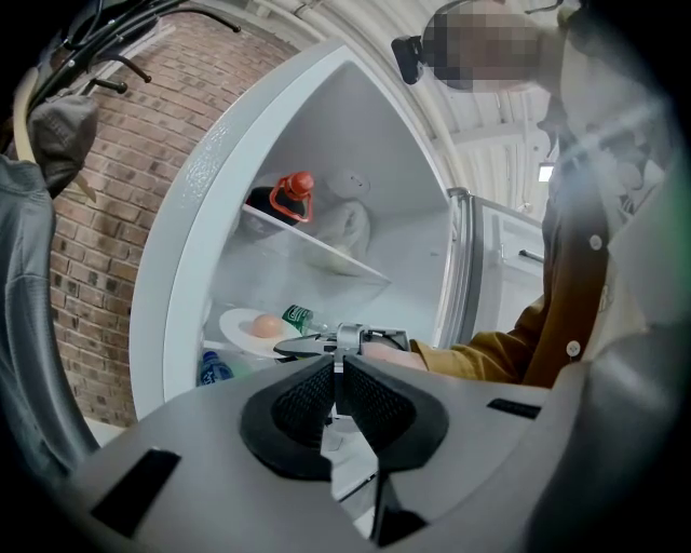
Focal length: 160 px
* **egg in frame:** yes
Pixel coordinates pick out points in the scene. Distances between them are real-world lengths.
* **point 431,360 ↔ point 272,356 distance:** 8.2 in
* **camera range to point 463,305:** 12.3 in
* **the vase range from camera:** no vase visible
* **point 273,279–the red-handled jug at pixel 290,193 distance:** 14.2 in
